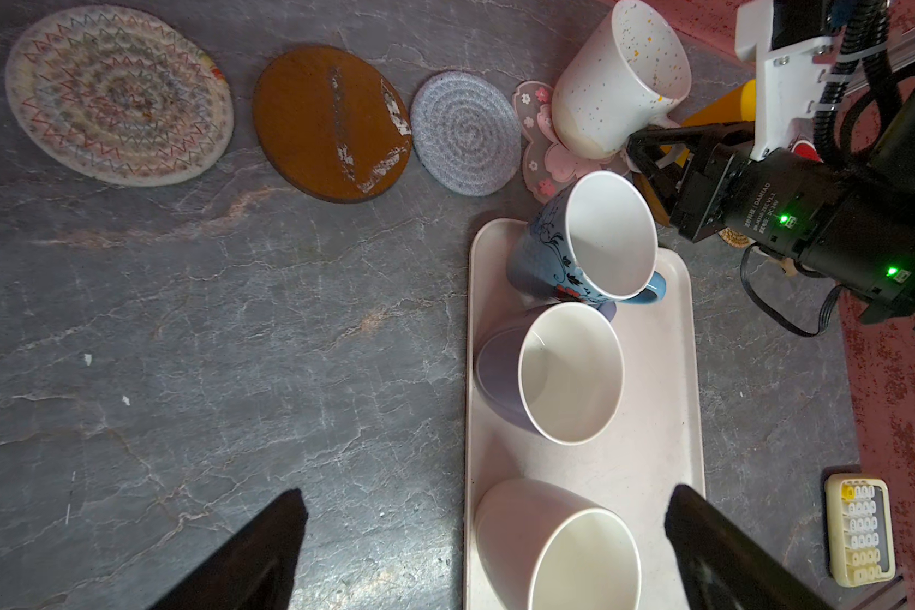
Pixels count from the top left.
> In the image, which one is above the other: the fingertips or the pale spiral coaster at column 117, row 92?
the pale spiral coaster at column 117, row 92
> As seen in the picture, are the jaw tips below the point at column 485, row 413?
yes
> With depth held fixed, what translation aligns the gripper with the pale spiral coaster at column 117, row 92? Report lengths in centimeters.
22.4 centimeters left / 9.2 centimeters up
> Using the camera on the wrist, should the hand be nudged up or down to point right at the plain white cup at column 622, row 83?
up
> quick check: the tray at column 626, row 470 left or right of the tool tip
right
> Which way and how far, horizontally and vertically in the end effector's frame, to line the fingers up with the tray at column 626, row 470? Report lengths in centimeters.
13.8 centimeters right / 21.6 centimeters down
